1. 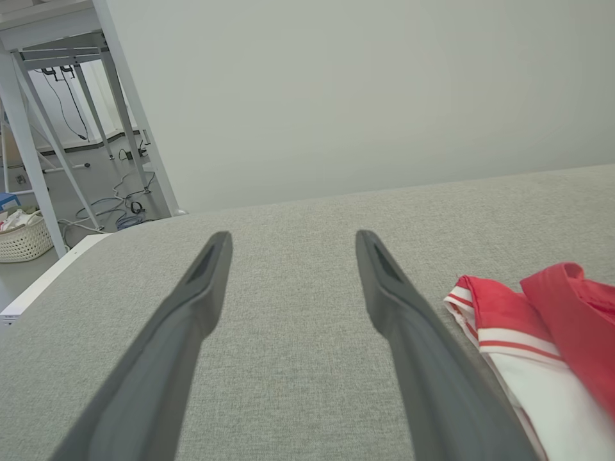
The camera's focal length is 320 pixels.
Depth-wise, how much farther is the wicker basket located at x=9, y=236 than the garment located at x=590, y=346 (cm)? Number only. 90.7
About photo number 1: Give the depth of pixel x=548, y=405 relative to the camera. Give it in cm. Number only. 18.7
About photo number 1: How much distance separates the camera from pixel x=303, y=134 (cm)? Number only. 67.9
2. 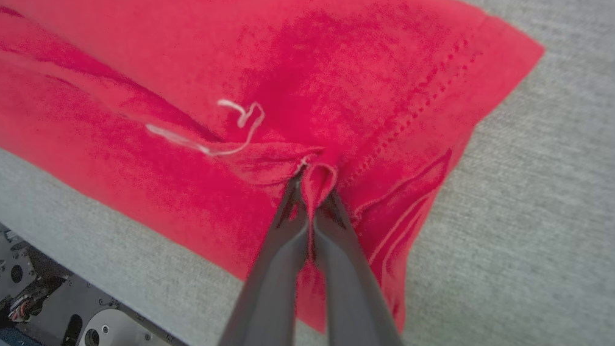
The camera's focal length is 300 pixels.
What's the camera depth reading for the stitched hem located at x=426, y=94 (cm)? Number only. 9.1
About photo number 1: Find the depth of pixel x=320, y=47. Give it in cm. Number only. 58.4
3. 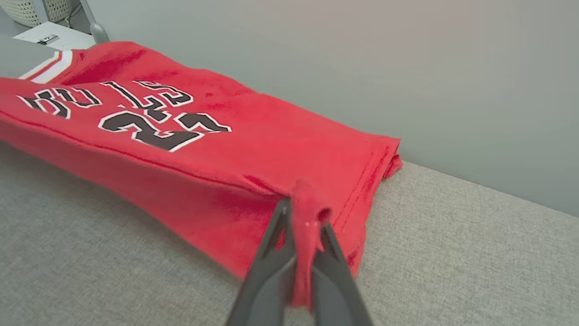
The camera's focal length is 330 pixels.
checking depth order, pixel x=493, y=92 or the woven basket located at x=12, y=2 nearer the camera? pixel x=493, y=92
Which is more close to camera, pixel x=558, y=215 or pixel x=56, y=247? pixel x=56, y=247
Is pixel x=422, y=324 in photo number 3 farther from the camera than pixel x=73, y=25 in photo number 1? Nope
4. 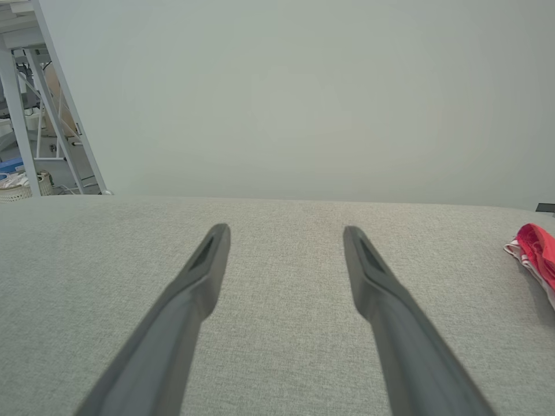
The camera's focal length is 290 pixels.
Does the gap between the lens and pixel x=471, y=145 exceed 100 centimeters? Nope
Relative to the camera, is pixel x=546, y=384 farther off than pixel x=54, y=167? Nope
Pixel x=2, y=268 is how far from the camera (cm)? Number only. 35.4
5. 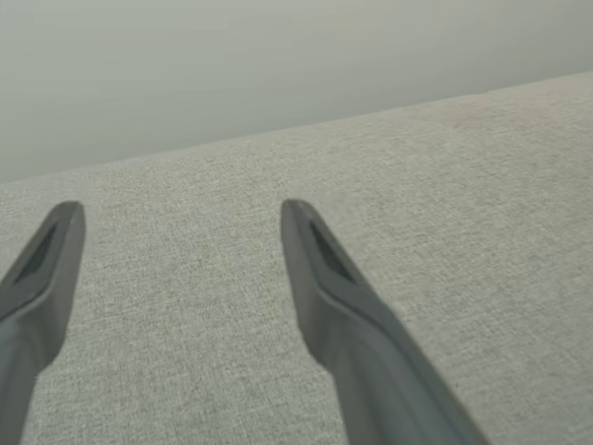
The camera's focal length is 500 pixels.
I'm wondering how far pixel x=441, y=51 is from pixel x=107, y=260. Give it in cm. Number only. 53.0
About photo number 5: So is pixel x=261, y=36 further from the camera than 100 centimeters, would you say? Nope
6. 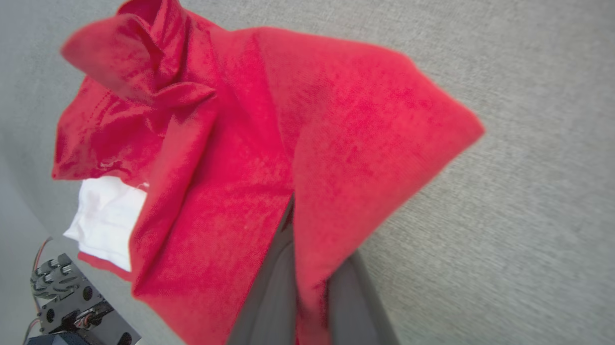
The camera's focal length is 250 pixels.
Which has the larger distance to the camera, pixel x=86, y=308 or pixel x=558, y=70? pixel x=86, y=308
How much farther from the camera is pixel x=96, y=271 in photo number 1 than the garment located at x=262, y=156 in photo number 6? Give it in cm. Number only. 24.9
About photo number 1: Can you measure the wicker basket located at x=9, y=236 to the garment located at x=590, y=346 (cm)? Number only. 160.0
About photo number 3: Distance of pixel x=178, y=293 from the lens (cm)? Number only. 19.8
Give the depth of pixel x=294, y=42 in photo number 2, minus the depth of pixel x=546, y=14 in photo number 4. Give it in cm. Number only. -34.2
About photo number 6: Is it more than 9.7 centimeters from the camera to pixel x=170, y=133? Yep
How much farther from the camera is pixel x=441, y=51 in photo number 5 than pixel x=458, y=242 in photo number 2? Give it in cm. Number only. 54.2
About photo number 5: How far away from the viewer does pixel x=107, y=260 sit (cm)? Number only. 24.5
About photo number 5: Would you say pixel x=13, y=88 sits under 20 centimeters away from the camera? Nope
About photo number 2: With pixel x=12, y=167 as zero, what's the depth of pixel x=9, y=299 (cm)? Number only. 25.6
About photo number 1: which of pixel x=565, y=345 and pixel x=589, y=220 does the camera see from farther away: pixel x=589, y=220
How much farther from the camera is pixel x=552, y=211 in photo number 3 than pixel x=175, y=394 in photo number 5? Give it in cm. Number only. 7.6
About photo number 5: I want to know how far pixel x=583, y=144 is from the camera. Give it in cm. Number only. 36.7
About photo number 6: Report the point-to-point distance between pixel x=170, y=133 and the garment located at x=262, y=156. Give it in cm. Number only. 6.1
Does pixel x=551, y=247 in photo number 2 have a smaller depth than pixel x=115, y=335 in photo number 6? Yep
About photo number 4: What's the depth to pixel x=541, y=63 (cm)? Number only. 47.2
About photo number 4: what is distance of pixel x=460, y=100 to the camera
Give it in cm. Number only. 53.4
